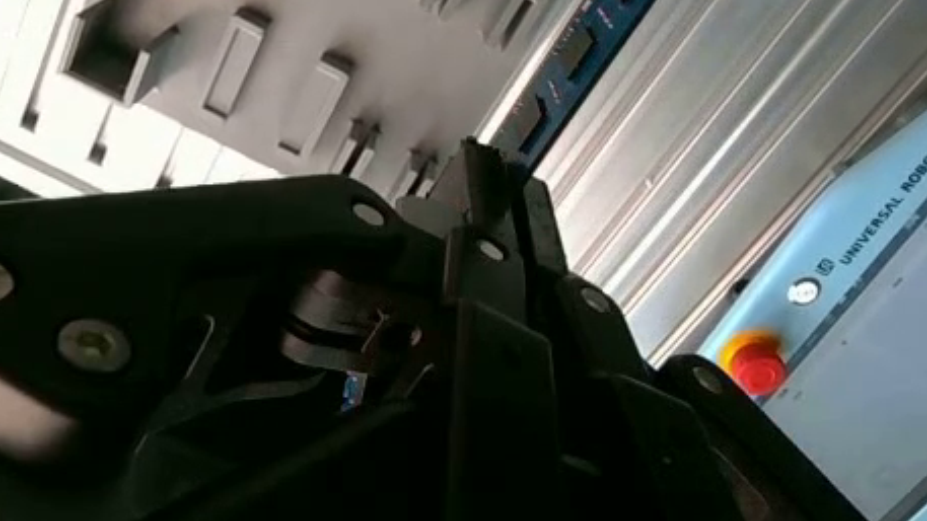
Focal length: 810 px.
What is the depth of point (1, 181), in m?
1.347
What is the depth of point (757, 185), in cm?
45.4
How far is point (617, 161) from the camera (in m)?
0.448
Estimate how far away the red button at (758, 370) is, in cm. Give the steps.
Actual span ≈ 3.1 cm
Edge pixels: (744, 345), (771, 393)
Apparent span = sqrt((771 - 744)^2 + (393 - 345)^2) = 55 px
Distance = focal length * actual span / apparent span = 810 * 3.1 / 55 = 45.7 cm
